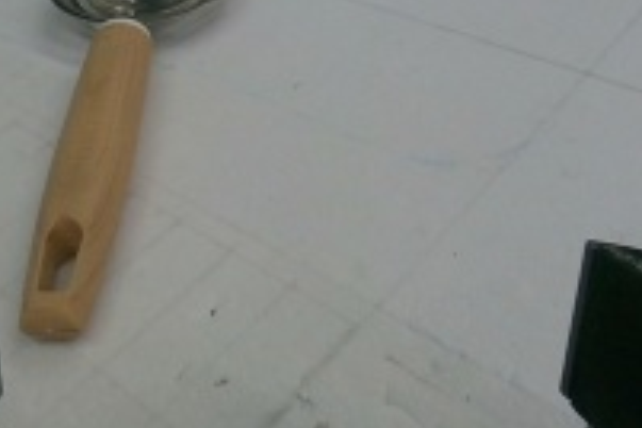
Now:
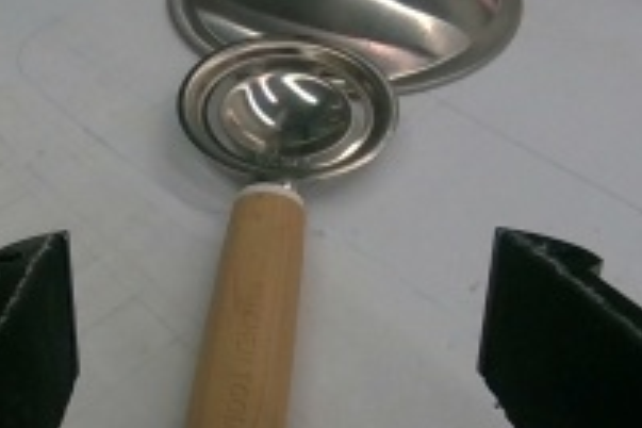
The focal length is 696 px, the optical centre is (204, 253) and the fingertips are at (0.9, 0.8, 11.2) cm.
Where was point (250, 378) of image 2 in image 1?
[96, 134]
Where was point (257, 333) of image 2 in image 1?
[103, 104]
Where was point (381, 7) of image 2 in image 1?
out of view
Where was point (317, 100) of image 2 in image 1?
out of view
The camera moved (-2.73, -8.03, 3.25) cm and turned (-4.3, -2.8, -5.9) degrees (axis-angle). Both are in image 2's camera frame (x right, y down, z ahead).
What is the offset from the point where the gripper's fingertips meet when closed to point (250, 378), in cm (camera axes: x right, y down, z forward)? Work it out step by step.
Same point in image 1: (96, 134)
Lens distortion: small
With the camera's turn undone = (96, 134) rotated by (4.3, 2.8, 5.9) degrees = (145, 71)
Shift in y = 71 - 378 = -307 px
Pixels from centre = 71 - 253 = -182 px
Depth = (focal length · move down - pixels from centre · move ahead) / shift = (696 · (-8.03) - (-182) · 3.25) / (-307) = (-5588.88 - (-591.5)) / (-307) = -4997.38 / (-307) = 16.3 cm
Right of the camera = (x - centre x) · depth / focal length = (250 - 204) · 16.3 / 696 = 1.1 cm
Down from the camera = (y - centre y) · depth / focal length = (378 - 253) · 16.3 / 696 = 2.9 cm
Offset = (right, down, depth) - fingertips = (1.1, 2.9, 16.3) - (0.9, 0.8, 11.2) = (0.2, 2.1, 5.1) cm
Would the fingertips close on that exact spot? no
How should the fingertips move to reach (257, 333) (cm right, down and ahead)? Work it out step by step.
Same point in image 1: (103, 104)
Lens distortion: small
With the camera's turn undone = (103, 104) rotated by (4.3, 2.8, 5.9) degrees = (155, 41)
Shift in y = 41 - 333 = -292 px
Pixels from centre = 41 - 253 = -212 px
Depth = (focal length · move down - pixels from centre · move ahead) / shift = (696 · (-8.03) - (-212) · 3.25) / (-292) = (-5588.88 - (-689)) / (-292) = -4899.88 / (-292) = 16.8 cm
Right of the camera = (x - centre x) · depth / focal length = (257 - 204) · 16.8 / 696 = 1.3 cm
Down from the camera = (y - centre y) · depth / focal length = (333 - 253) · 16.8 / 696 = 1.9 cm
Offset = (right, down, depth) - fingertips = (1.3, 1.9, 16.8) - (0.9, 0.8, 11.2) = (0.4, 1.1, 5.6) cm
Would the fingertips close on that exact spot? no
